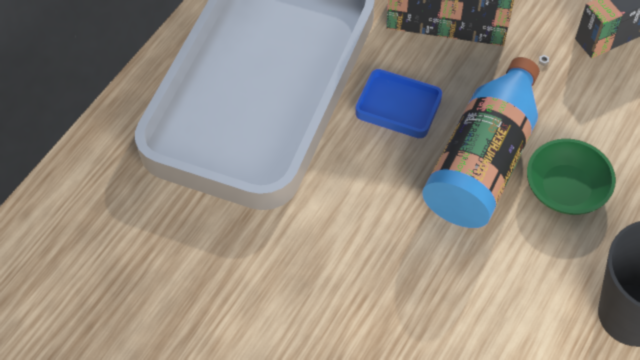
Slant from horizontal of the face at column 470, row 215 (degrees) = 90
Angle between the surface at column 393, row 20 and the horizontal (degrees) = 90
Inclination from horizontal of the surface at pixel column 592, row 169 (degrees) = 39
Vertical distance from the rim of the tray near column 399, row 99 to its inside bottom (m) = 0.01
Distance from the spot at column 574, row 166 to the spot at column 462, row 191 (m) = 0.15
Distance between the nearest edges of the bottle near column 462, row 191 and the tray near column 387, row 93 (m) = 0.03
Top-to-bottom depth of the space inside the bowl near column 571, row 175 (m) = 0.02
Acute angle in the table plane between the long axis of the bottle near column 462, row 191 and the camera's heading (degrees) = 28
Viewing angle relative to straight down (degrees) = 31
